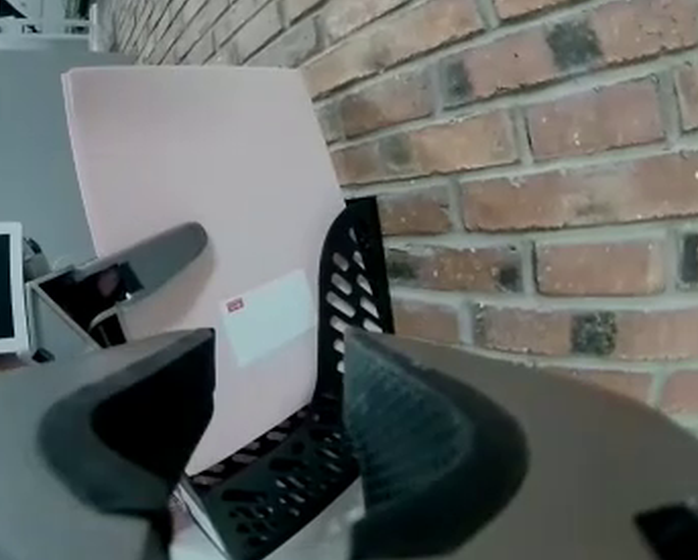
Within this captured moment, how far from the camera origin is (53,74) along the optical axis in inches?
14.30

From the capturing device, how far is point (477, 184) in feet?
0.874

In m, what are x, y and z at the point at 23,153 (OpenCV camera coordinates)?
(-0.651, -0.207, 0.367)

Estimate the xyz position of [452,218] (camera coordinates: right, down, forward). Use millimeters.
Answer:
(100, -54, 293)

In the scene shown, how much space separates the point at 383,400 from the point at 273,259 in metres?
0.179

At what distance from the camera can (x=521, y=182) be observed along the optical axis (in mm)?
244

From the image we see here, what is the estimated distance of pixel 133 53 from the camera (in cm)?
63.9

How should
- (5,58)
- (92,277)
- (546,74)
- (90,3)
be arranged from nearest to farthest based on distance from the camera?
1. (92,277)
2. (546,74)
3. (5,58)
4. (90,3)

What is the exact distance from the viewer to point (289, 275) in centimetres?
26.6

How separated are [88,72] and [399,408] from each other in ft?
0.825

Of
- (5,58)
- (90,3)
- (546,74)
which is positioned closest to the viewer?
(546,74)

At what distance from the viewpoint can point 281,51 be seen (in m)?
0.327

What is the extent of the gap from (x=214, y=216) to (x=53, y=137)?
23.27 inches

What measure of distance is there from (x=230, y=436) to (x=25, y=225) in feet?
1.984

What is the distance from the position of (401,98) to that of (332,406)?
306mm

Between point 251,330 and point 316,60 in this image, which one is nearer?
point 251,330

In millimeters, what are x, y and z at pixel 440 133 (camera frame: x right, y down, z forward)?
(90, -130, 265)

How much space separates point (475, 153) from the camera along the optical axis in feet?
0.840

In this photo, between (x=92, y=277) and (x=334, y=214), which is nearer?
(x=92, y=277)

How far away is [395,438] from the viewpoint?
0.093 m

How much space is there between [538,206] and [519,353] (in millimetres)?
140

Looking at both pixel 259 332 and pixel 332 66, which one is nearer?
pixel 259 332

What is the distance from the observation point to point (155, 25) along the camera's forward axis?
50.9cm
